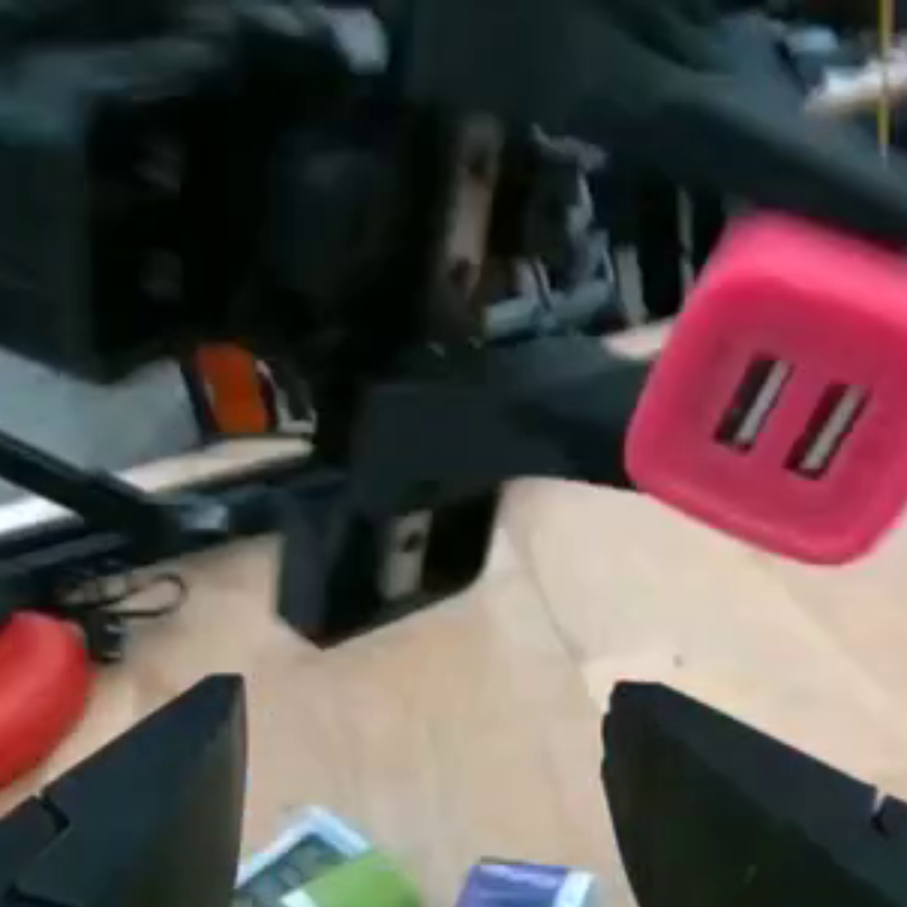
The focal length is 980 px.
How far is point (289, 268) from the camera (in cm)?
17.4
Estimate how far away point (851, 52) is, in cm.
217.0
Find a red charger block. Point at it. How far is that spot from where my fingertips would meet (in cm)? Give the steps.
Where the fingertips would meet: at (423, 718), depth ≈ 10.9 cm
Red charger block: at (815, 379), depth ≈ 10.9 cm
Ahead = object depth − fingertip depth = 10.9 − 10.9 = 0.0 cm
Right of the fingertips ≈ 4.4 cm
Down from the fingertips ≈ -3.8 cm
Total distance = √(ahead² + right² + down²) = √(0.0² + 4.4² + (-3.8)²) = 5.8 cm
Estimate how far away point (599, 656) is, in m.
0.402
